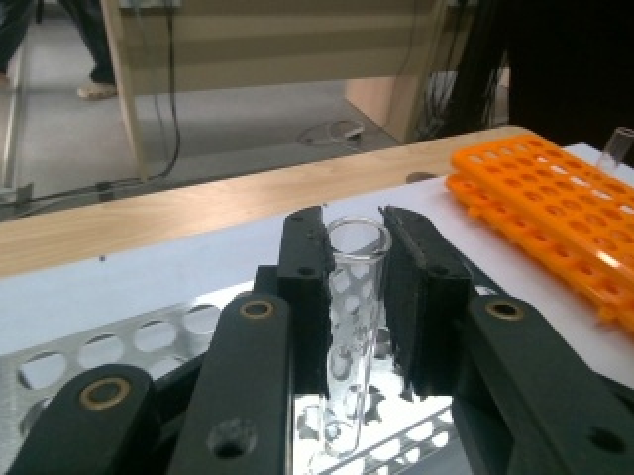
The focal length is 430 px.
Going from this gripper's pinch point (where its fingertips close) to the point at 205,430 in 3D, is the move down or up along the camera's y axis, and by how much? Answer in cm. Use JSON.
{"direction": "down", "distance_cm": 2.1}

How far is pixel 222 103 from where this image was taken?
2.213m

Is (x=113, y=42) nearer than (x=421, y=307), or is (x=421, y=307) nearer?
(x=421, y=307)

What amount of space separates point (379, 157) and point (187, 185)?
1217mm

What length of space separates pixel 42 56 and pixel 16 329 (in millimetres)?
2936

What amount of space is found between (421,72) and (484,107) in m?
0.333

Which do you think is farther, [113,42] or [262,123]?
[262,123]

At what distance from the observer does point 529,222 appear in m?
0.361

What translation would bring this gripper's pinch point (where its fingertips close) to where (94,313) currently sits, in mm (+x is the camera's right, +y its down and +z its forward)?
(-161, 50, 179)

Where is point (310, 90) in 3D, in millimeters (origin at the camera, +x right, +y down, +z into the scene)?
(-40, -843, 2457)

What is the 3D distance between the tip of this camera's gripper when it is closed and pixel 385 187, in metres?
0.382

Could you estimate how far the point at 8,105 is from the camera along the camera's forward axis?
199.8 centimetres

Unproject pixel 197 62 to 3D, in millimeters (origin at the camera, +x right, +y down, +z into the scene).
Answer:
(-387, -566, 1378)

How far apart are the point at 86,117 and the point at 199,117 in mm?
515

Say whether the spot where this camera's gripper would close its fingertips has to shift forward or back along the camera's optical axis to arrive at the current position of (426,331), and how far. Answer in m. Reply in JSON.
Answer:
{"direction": "back", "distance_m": 0.030}

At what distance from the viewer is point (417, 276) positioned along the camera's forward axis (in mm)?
83

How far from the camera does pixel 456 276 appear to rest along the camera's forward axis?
0.080 m

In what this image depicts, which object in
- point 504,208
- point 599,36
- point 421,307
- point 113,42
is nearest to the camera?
point 421,307

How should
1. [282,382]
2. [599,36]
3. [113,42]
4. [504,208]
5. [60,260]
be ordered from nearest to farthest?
[282,382]
[60,260]
[504,208]
[599,36]
[113,42]

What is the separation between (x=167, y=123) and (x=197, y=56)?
0.380 m

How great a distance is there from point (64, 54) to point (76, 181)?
1529mm

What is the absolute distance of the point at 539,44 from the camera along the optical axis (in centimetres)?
128.2

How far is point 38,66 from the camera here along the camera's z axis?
2411 mm

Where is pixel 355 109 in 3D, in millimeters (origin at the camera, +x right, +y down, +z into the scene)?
(203, -672, 2269)

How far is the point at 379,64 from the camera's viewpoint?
1643 millimetres

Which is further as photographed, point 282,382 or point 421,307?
point 421,307

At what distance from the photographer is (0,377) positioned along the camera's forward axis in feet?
0.567
